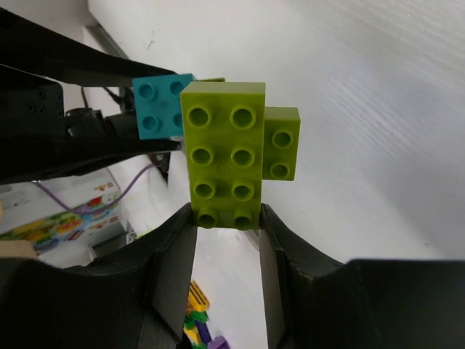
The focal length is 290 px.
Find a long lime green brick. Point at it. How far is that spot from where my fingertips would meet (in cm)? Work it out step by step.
Where the fingertips would meet: at (227, 209), depth ≈ 14.9 cm
Long lime green brick: at (223, 120), depth ≈ 10.6 cm
Ahead = object depth − fingertip depth = 10.6 − 14.9 = -4.3 cm
Right of the fingertips ≈ 0.0 cm
Down from the fingertips ≈ -3.8 cm
Distance = √(ahead² + right² + down²) = √((-4.3)² + 0.0² + (-3.8)²) = 5.7 cm
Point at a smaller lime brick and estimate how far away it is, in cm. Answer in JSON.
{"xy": [281, 119], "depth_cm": 11.8}
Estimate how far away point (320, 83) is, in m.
0.236
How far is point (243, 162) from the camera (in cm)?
11.3
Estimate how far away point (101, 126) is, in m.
0.467
